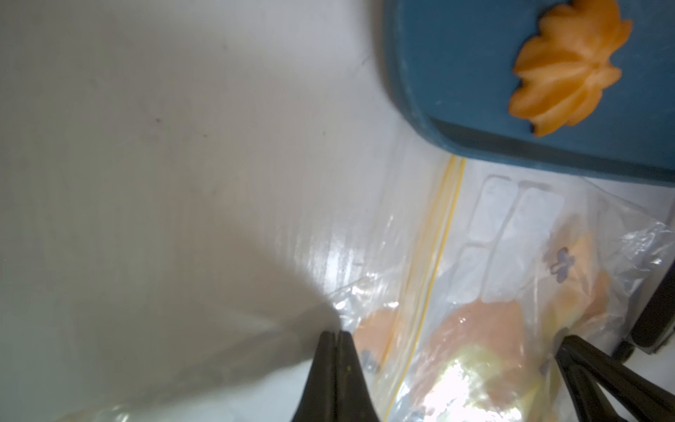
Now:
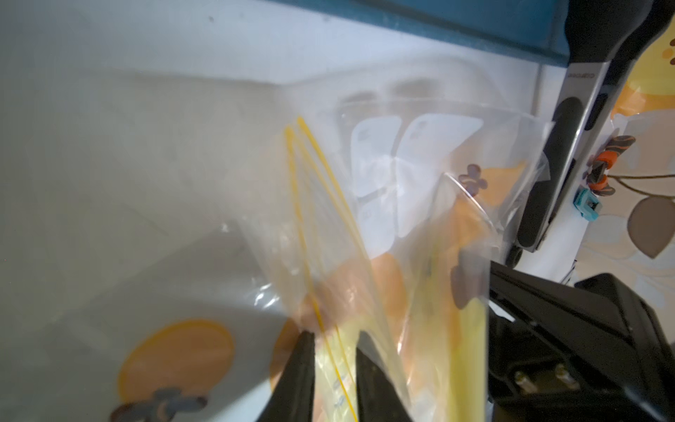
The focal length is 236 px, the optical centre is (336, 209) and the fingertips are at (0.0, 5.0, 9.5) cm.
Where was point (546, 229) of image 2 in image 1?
[669, 335]
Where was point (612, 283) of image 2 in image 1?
out of view
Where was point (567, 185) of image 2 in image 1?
out of view
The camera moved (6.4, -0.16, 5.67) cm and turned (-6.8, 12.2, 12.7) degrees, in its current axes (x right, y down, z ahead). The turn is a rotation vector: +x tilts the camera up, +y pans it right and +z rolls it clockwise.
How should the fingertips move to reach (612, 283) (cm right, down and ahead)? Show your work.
Match in image 1: out of view, so can't triangulate
Depth by eye ~ 13.3 cm
Right of the camera ~ 15.7 cm
Down from the camera ~ 3.9 cm
Offset = (right, down, depth) - fingertips = (15.7, 3.9, 13.3) - (0.0, 5.0, 9.5) = (15.7, -1.1, 3.8) cm
If I closed now, would that point be between the fingertips? no
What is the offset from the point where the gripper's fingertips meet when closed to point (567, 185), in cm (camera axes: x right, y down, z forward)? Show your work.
Match in image 1: out of view, so can't triangulate
Depth by eye ~ 19.0 cm
Right of the camera ~ 18.7 cm
Down from the camera ~ -1.8 cm
Offset = (right, down, depth) - fingertips = (18.7, -1.8, 19.0) - (0.0, 5.0, 9.5) = (18.7, -6.8, 9.5) cm
If I closed now, would that point be between the fingertips? no
